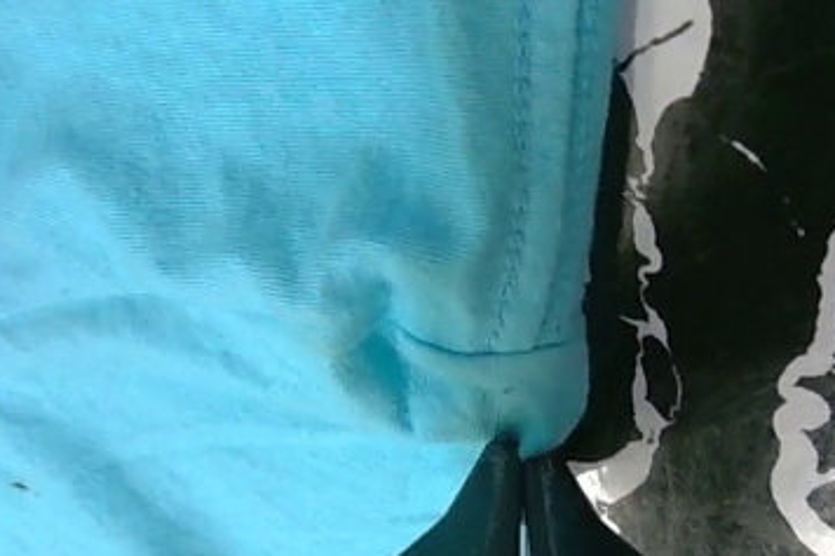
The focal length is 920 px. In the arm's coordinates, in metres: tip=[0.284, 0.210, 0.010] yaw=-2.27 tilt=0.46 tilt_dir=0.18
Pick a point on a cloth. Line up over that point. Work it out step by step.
Cloth: pixel (191, 90)
Where the gripper would land: (521, 467)
Error right in the image: about -0.046 m
Error up in the image: about 0.059 m
Image right, in the arm's axes = (cos(yaw), sin(yaw)) = (cos(-2.27), sin(-2.27)) = (-0.644, -0.765)
Image up, in the arm's axes = (-sin(yaw), cos(yaw)) = (0.765, -0.644)
Move = error right * image right + error up * image up = -0.046 * (-0.644, -0.765) + 0.059 * (0.765, -0.644) = (0.075, -0.003) m
Goal = tip + move = (0.284, 0.210) + (0.075, -0.003) = (0.359, 0.207) m
Length of the move = sqrt(0.075^2 + (-0.003)^2) = 0.075 m
Lined up before moving (within 0.02 m)? 0.075 >= 0.02, so no
